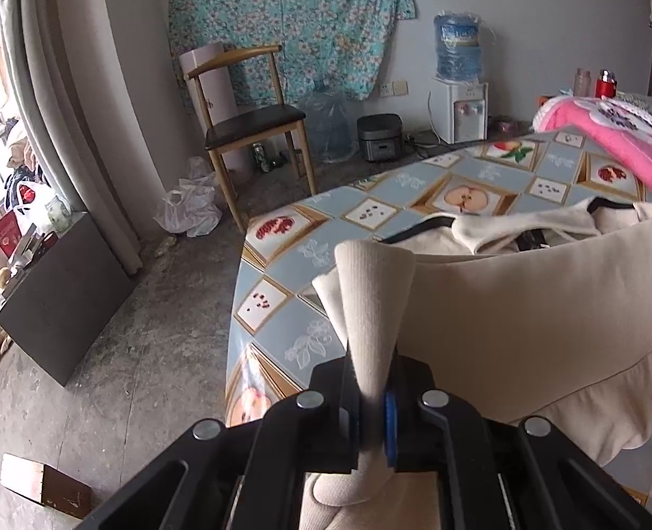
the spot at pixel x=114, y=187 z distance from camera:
1.3 m
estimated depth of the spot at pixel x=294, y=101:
1.7 m
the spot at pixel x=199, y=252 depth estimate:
1.3 m
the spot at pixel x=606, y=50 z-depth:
1.3 m
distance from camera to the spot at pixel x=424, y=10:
1.3 m
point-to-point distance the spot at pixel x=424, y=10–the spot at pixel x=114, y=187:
1.8 m
